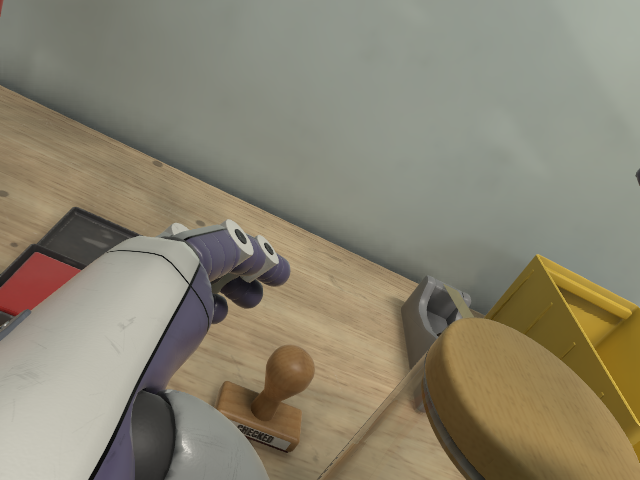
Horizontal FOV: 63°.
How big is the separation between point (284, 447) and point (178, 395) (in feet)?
0.918

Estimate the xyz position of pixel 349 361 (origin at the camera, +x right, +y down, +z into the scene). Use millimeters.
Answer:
(27, 111, 474)

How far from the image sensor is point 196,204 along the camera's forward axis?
55.6 cm

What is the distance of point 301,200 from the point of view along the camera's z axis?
622mm

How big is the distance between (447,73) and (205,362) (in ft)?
1.229

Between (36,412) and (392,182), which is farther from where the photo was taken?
(392,182)

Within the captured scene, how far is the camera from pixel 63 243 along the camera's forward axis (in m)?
0.412

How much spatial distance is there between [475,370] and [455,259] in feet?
1.484

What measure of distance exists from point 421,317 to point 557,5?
33.3 cm

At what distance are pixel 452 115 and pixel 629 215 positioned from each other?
0.252 meters

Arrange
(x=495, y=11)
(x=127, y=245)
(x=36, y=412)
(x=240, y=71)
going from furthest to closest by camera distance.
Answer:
(x=240, y=71) > (x=495, y=11) > (x=127, y=245) > (x=36, y=412)

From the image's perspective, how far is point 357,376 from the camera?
46.3cm

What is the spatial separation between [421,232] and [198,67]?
1.045ft

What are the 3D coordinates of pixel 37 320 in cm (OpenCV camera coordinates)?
(-5.3, 1.5, 9.7)

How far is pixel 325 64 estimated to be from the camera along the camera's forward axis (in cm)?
54.1

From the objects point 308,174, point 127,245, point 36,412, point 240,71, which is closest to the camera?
point 36,412

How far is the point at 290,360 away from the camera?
327 millimetres

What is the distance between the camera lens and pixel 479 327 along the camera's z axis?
248 millimetres

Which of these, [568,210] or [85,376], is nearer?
[85,376]

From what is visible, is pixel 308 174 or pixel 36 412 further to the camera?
pixel 308 174

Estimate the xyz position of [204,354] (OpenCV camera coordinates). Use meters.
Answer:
(-0.088, 0.087, 0.397)

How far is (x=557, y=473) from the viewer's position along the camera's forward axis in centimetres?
18.9

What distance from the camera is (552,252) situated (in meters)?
0.645
